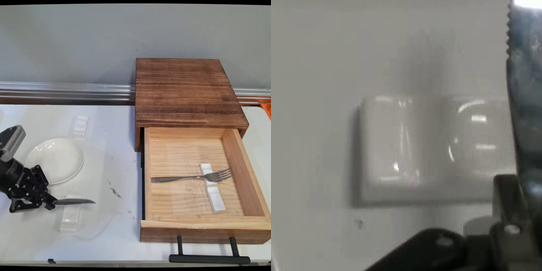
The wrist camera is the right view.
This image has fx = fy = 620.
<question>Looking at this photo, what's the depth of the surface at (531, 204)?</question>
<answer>16.9 centimetres.</answer>
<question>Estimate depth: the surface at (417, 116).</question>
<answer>24.8 centimetres.</answer>
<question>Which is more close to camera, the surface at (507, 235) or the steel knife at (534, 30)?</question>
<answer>The surface at (507, 235).</answer>
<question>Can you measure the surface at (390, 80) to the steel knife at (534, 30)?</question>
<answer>10.8 centimetres.</answer>
